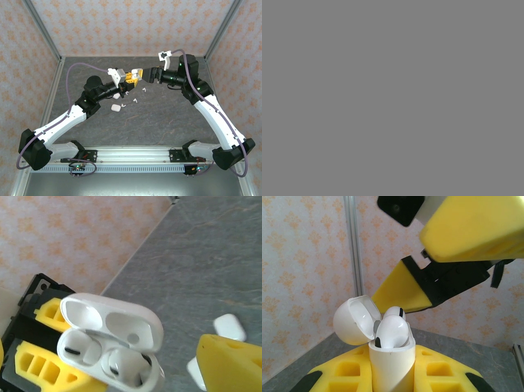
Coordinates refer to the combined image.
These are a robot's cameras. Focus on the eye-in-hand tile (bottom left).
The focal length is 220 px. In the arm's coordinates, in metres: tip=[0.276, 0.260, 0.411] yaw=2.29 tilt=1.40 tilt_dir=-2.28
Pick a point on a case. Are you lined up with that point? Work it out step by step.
Case: at (111, 345)
Going straight down, the gripper lands at: (125, 361)
Error right in the picture ≈ -0.009 m
Error up in the picture ≈ 0.011 m
Picture right, in the arm's axes = (cos(yaw), sin(yaw)) = (cos(2.29), sin(2.29)) = (-0.659, 0.752)
Picture up, in the arm's axes = (-sin(yaw), cos(yaw)) = (-0.752, -0.659)
Move = error right * picture right + error up * picture up = -0.009 * (-0.659, 0.752) + 0.011 * (-0.752, -0.659) = (-0.002, -0.014) m
Target = tip + move = (0.276, 0.260) + (-0.002, -0.014) = (0.274, 0.246) m
Distance to move = sqrt((-0.002)^2 + (-0.014)^2) = 0.014 m
Lined up (within 0.02 m)? 0.014 < 0.02, so yes
